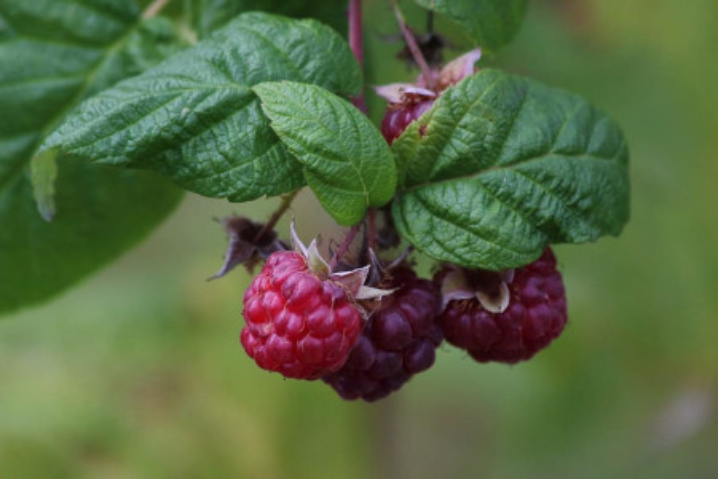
Estimate how far from the lens the raspberry at (393,340) is. Use a full sentence. Answer: The raspberry at (393,340) appears at a camera distance of 0.216 metres.
What is the depth value of the hairy stem at (276,214)? Use a full sentence. Answer: From the lens, the hairy stem at (276,214) is about 0.224 metres away.
Work out how far the green leaf at (213,109) is from the camera's viewpoint. Use a full sentence. Answer: From the viewpoint of this photo, the green leaf at (213,109) is 0.215 metres away.
